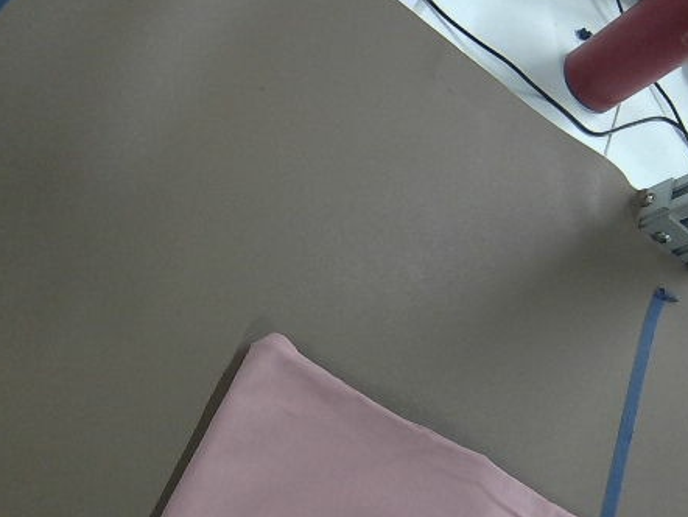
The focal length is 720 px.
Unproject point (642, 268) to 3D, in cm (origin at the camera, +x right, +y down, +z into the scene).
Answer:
(18.9, 0.7, 47.0)

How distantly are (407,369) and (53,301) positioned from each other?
170 mm

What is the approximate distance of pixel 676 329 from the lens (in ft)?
1.536

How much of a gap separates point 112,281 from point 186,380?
5.3cm

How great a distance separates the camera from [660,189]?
47.2 centimetres

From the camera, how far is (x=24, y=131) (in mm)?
305

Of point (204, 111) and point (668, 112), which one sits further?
point (668, 112)

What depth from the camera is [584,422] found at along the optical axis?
0.407 metres

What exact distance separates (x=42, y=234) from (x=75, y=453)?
0.091 metres

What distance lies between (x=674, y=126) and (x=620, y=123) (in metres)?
0.078

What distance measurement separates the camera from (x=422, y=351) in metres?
0.369

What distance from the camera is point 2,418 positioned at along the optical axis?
26.7 centimetres

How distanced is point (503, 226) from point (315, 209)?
0.122 metres

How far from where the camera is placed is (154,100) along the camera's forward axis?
0.340 meters

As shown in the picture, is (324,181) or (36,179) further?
(324,181)

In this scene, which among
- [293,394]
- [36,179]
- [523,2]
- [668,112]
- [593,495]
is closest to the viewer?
[36,179]

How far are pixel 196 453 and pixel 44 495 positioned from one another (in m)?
0.061

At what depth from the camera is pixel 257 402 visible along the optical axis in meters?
0.316

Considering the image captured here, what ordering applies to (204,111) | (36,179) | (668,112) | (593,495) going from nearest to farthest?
(36,179)
(204,111)
(593,495)
(668,112)

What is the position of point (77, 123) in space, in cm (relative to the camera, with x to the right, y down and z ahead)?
(-11.9, -6.0, 31.8)

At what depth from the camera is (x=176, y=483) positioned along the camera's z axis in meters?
0.290

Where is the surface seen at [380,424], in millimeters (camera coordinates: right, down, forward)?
(17, 79, 344)

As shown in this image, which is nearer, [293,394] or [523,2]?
[293,394]
